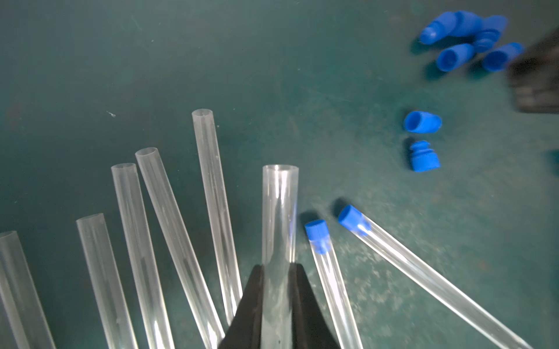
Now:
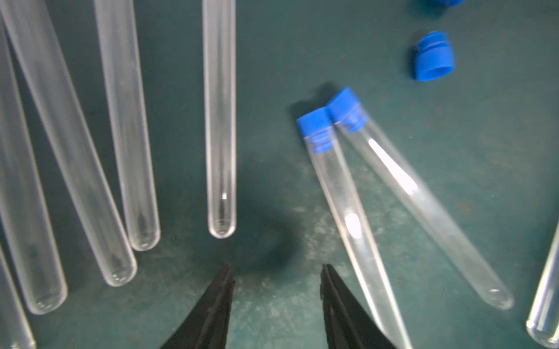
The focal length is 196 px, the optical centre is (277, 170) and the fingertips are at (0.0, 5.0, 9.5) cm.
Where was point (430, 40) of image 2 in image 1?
[419, 147]
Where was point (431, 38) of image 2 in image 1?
[420, 146]
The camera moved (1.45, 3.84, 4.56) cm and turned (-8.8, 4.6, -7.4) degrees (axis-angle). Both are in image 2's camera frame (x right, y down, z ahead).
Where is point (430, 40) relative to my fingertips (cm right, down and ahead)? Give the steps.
Match in image 1: (419, 147)
Lens distortion: small
Without the rotation = (419, 147) rotated by (8.8, -4.6, 7.4) degrees = (403, 135)
Parallax in y = 135 − 40 = 95 px
Pixels from centre = 135 − 170 = -35 px
Depth = (focal length × move down − pixels from centre × move ahead) ÷ parallax = (196 × 3.84 − (-35) × 4.56) ÷ 95 = (752.64 − (-159.6)) ÷ 95 = 912.24 ÷ 95 = 9.6 cm
Right of the camera ≈ 7.6 cm
Down from the camera ≈ -6.0 cm
From the fingertips = (right, down, depth) − fingertips = (7.6, -6.0, 9.6) − (0.0, 5.0, 9.5) = (7.6, -11.0, 0.1) cm
Between the fingers? no
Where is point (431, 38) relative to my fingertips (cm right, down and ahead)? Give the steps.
Match in image 1: (420, 146)
Lens distortion: small
Without the rotation = (420, 146) rotated by (8.8, -4.6, 7.4) degrees = (404, 134)
Parallax in y = 134 − 38 = 96 px
Pixels from centre = 134 − 170 = -36 px
Depth = (focal length × move down − pixels from centre × move ahead) ÷ parallax = (196 × 3.84 − (-36) × 4.56) ÷ 96 = (752.64 − (-164.16)) ÷ 96 = 916.8 ÷ 96 = 9.5 cm
Right of the camera ≈ 7.6 cm
Down from the camera ≈ -6.1 cm
From the fingertips = (right, down, depth) − fingertips = (7.6, -6.1, 9.5) − (0.0, 5.0, 9.5) = (7.6, -11.1, 0.0) cm
Between the fingers? no
